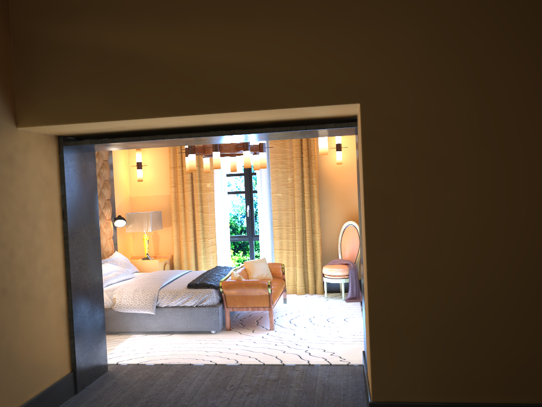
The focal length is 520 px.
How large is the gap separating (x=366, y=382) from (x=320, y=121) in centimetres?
206

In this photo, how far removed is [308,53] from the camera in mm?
3472

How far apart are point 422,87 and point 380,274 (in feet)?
4.11

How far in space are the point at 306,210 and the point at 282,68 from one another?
473 cm

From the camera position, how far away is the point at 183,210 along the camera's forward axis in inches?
330

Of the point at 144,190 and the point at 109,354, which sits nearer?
the point at 109,354

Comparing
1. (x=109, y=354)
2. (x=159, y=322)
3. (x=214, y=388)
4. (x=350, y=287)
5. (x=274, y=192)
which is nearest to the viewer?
(x=214, y=388)

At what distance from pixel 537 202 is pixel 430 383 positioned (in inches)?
53.6

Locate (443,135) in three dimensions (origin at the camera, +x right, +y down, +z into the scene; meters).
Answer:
(1.12, -0.44, 3.37)

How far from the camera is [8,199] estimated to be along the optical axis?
3.63m

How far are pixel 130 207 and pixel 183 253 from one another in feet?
4.12

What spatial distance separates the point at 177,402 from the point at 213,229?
14.6ft

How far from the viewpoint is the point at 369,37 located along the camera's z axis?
3417 millimetres

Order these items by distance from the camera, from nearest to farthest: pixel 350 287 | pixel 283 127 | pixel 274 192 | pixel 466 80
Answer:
1. pixel 466 80
2. pixel 283 127
3. pixel 350 287
4. pixel 274 192

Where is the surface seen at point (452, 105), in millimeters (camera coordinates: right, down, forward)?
(1175, -632, 3357)

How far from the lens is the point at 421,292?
3412mm

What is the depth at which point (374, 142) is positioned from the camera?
343cm

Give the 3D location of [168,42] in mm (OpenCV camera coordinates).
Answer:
(-718, -1125, 3603)

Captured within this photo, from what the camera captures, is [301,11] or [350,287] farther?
[350,287]

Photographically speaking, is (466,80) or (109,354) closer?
(466,80)

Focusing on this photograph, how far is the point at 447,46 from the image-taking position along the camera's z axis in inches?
132

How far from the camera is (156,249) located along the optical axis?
28.4 ft

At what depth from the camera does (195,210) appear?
27.4 feet
